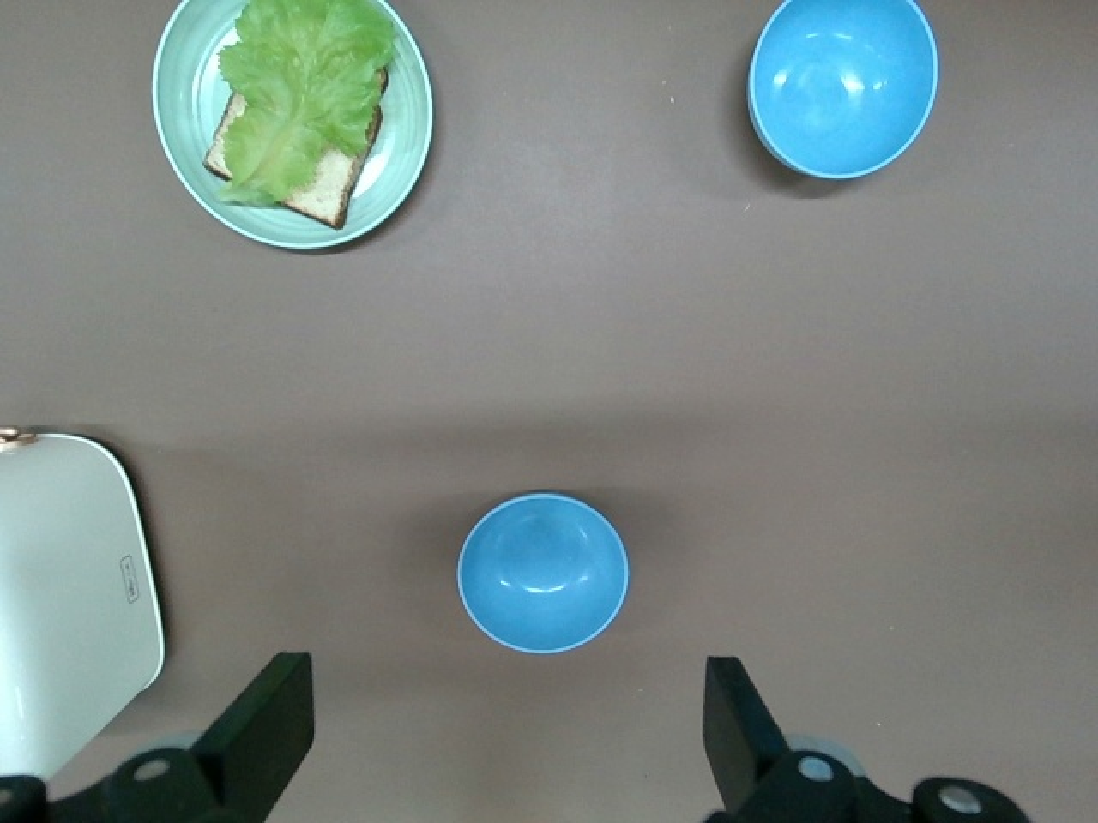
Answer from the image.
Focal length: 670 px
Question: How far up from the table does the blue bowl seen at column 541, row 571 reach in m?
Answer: 0.046

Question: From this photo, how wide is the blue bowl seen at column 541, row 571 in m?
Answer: 0.132

